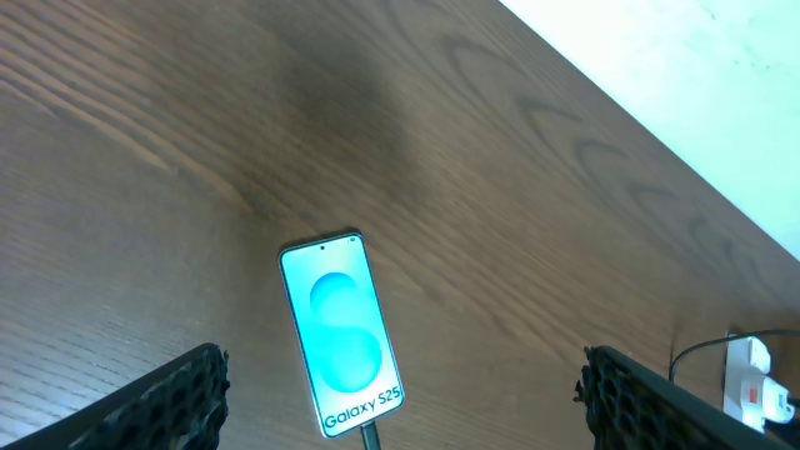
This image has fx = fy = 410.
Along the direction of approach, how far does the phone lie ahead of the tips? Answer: 17.5 centimeters
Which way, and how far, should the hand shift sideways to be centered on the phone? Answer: Left 4.7 centimeters
